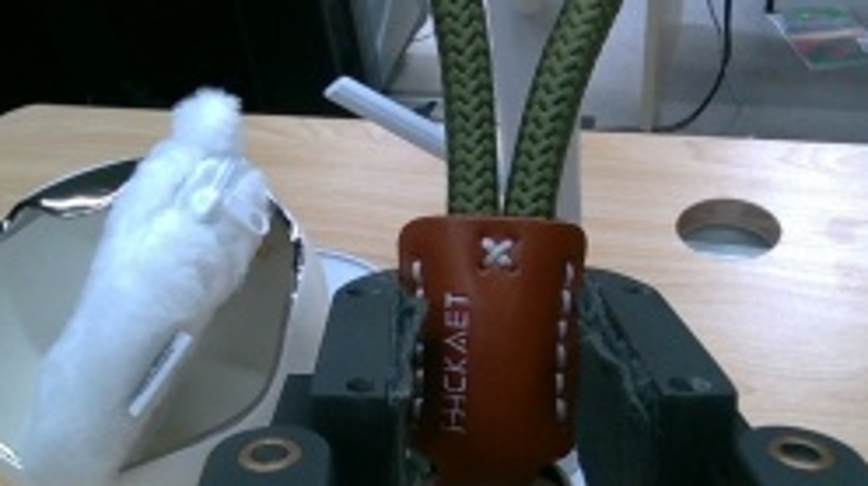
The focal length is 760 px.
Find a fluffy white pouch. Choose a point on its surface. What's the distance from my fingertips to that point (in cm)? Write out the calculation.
Where the fingertips would meet: pixel (489, 337), depth ≈ 11.2 cm
Fluffy white pouch: pixel (190, 211), depth ≈ 21.3 cm
Ahead = object depth − fingertip depth = 21.3 − 11.2 = 10.1 cm
Right of the fingertips ≈ -7.5 cm
Down from the fingertips ≈ -2.9 cm
Distance = √(ahead² + right² + down²) = √(10.1² + (-7.5)² + (-2.9)²) = 12.9 cm
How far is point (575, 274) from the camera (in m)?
0.094
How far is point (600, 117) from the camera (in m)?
1.686
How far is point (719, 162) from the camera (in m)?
0.427
